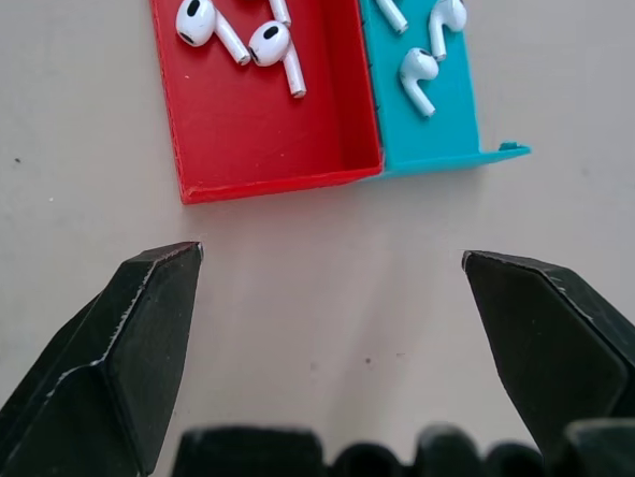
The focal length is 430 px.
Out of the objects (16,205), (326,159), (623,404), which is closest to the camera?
(623,404)

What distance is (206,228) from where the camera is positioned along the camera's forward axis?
164 millimetres

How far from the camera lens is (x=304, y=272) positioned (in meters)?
0.176

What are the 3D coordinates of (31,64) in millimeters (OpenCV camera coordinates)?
(-102, -62, 145)

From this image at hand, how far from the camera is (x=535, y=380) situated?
78mm

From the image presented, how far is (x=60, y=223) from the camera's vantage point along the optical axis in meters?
0.147

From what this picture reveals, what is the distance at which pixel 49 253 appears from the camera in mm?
145

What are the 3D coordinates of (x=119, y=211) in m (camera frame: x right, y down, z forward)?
(-0.073, -0.010, 0.153)

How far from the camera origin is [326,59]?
18.0 centimetres

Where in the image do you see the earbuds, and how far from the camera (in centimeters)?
(229, 37), 16.2 centimeters

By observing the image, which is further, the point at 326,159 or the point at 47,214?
the point at 326,159

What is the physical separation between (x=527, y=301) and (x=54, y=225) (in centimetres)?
14.9

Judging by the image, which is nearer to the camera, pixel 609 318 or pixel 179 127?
pixel 609 318

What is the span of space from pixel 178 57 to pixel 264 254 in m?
0.083

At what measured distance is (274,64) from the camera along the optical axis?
0.567 ft

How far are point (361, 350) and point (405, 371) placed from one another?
2.3 centimetres

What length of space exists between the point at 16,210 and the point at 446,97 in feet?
0.600

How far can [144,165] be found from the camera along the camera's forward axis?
0.157m
